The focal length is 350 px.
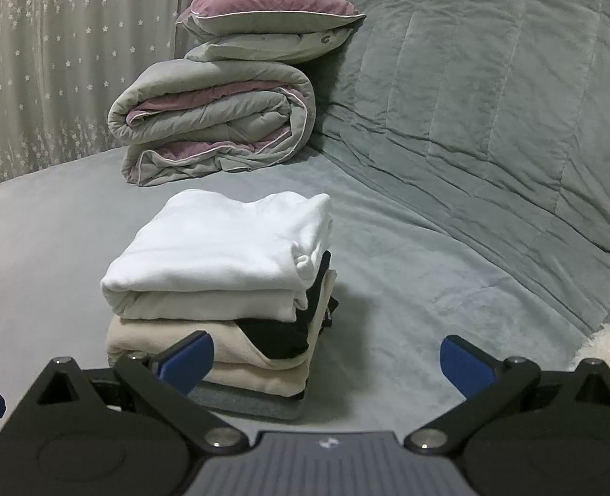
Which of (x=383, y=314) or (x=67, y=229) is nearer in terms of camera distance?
(x=383, y=314)

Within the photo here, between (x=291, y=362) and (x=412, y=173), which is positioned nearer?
(x=291, y=362)

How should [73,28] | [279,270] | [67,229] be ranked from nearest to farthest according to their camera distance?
[279,270] < [67,229] < [73,28]

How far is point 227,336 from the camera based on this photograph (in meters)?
0.24

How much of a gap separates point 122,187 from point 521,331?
855 millimetres

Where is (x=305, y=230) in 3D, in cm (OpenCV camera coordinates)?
(0.1, -1.4, 27.9)

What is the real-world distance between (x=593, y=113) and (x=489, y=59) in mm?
202

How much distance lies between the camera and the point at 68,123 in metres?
1.68

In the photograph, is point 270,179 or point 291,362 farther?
point 270,179

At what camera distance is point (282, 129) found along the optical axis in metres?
0.81

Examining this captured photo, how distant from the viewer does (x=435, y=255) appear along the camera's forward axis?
17.58 inches

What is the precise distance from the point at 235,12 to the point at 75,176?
677 millimetres

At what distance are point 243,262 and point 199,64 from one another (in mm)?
680

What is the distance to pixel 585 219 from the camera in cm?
33.2

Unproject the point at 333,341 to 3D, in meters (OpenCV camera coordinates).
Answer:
(0.028, 0.094, 0.348)

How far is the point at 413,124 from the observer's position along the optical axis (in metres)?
0.62

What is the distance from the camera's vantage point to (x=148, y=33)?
1.66 meters

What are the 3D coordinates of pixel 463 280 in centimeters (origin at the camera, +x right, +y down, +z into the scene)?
(19.2, 3.9, 39.7)

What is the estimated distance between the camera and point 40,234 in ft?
1.92

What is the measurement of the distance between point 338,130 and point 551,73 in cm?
55.0

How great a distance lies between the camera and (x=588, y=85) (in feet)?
1.00

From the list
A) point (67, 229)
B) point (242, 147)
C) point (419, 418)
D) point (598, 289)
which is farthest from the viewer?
point (242, 147)

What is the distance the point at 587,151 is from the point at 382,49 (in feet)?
1.70
